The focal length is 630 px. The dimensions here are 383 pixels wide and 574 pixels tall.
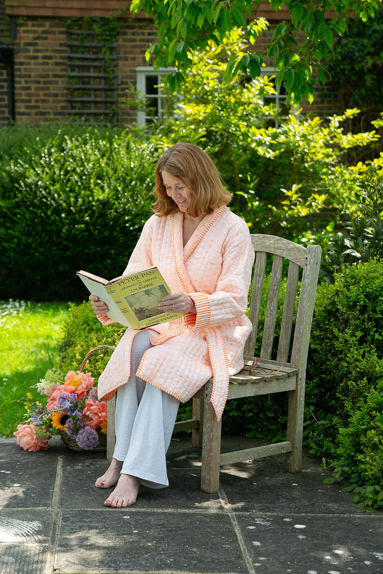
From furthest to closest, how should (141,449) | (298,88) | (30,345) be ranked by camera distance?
(30,345) → (298,88) → (141,449)

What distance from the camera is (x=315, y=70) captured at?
30.5ft

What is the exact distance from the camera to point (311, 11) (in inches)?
149

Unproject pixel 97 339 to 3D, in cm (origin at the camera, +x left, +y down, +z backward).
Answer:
(62, 35, -416)

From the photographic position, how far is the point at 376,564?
231 cm

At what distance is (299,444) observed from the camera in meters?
3.24

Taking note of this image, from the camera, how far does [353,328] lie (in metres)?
3.22

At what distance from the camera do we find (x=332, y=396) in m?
3.52

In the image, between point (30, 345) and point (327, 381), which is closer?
point (327, 381)

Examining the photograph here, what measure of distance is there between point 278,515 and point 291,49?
9.54 feet

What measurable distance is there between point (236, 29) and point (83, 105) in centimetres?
454

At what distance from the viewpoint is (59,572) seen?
219 centimetres

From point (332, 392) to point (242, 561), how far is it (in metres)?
1.37

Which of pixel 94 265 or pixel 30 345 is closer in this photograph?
pixel 30 345

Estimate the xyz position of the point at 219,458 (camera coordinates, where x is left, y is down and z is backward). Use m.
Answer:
(-0.13, 0.79, -2.90)

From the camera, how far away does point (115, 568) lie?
7.30 feet

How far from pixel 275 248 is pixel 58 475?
5.33ft

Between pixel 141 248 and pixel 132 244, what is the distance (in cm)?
424

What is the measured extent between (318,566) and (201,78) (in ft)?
17.4

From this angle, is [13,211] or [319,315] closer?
[319,315]

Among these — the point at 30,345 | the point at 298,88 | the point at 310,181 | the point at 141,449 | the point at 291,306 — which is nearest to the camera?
the point at 141,449

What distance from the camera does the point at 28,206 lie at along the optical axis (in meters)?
7.43

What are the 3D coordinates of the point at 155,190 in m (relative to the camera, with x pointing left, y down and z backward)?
(0.19, -0.52, -3.37)
